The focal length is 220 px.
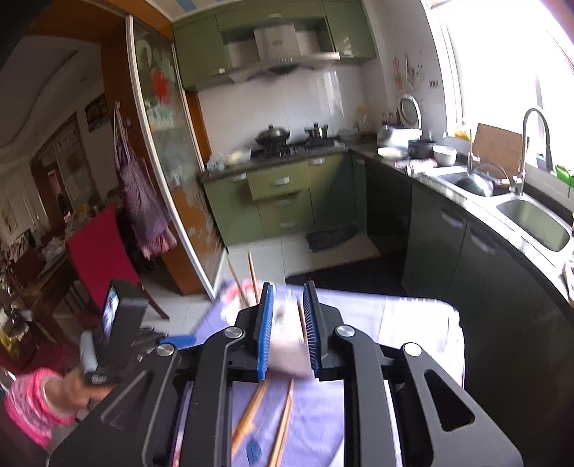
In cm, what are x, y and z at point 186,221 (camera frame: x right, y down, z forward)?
(-68.0, -11.0, 141.0)

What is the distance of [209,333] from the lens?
48.0 cm

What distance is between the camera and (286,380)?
352 mm

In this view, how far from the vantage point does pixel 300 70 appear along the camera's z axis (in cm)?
176.0

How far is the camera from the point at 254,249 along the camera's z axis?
211.9 centimetres

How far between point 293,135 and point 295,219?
0.89 m

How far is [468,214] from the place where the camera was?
565mm

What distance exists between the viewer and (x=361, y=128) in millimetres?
2041

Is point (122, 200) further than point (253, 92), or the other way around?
point (253, 92)

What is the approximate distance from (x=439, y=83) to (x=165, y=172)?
193.2 centimetres

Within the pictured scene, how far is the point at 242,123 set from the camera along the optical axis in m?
1.99

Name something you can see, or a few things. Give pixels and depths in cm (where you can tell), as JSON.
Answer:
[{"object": "red chair", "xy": [100, 255], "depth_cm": 90.7}, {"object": "sink", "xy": [538, 223]}, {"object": "brown chopstick", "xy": [301, 320]}]

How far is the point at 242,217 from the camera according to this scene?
193.9 centimetres

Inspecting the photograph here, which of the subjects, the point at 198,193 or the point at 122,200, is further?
the point at 198,193

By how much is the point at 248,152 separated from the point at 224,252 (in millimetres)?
981

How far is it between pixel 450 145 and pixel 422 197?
0.68m

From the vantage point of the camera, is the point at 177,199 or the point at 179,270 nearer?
the point at 177,199

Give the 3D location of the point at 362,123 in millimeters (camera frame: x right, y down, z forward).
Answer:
(812, -1194, 2016)
